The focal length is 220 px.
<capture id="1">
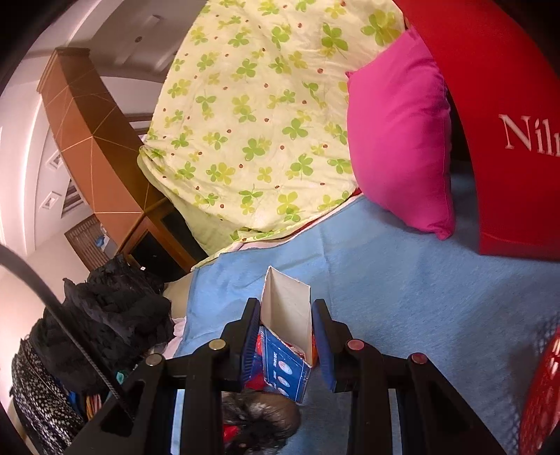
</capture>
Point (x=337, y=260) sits 16.9 inches from the camera.
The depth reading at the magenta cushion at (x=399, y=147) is 11.0 inches.
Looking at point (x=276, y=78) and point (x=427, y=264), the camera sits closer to point (x=427, y=264).
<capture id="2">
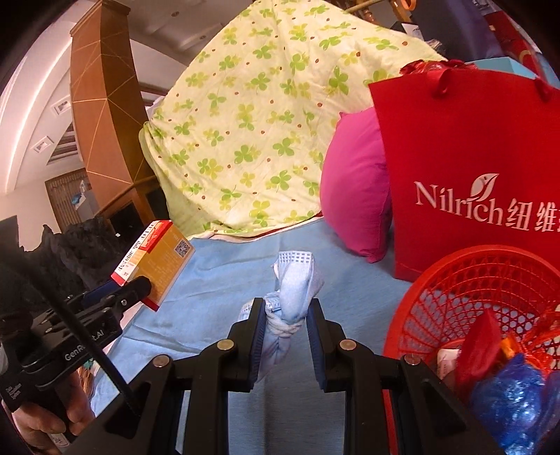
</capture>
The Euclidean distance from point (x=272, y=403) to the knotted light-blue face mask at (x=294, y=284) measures 8.8 inches.
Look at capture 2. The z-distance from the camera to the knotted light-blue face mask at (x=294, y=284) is 4.4 inches.
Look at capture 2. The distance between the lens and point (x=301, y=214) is 34.5 inches.
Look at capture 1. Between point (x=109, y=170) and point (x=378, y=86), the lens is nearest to point (x=378, y=86).
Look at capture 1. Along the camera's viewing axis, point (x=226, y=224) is 40.5 inches out.
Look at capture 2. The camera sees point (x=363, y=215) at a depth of 16.6 inches.
